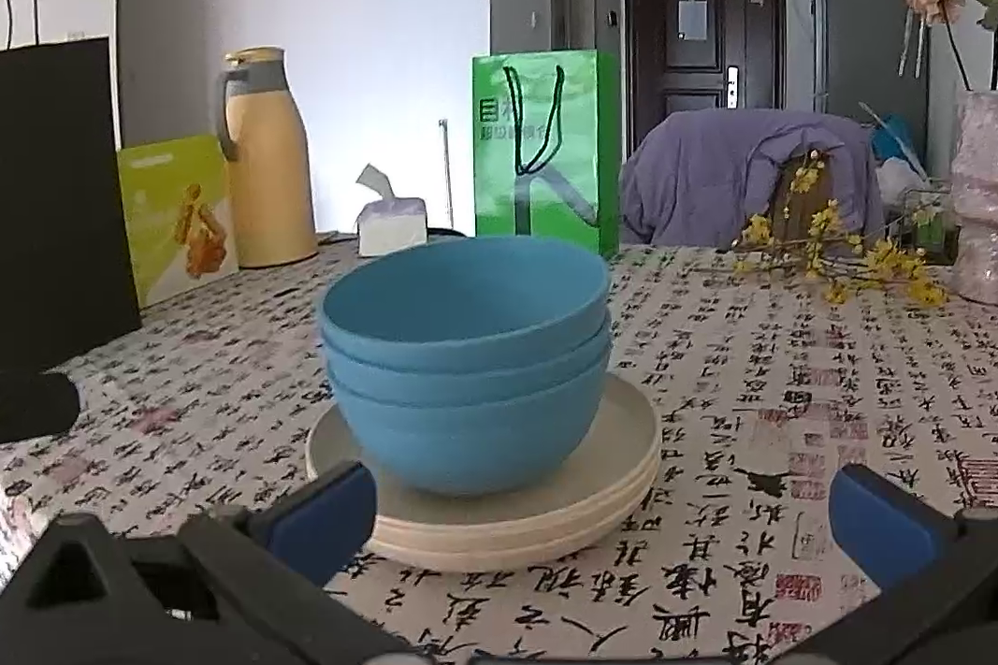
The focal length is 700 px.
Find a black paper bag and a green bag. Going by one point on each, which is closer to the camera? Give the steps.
Black paper bag: at (12, 239), depth ≈ 50.2 cm
Green bag: at (547, 137), depth ≈ 92.0 cm
Compare the depths: 50.2 < 92.0
Answer: black paper bag
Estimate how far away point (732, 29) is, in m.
5.08
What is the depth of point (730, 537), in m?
0.38
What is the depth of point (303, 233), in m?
0.99
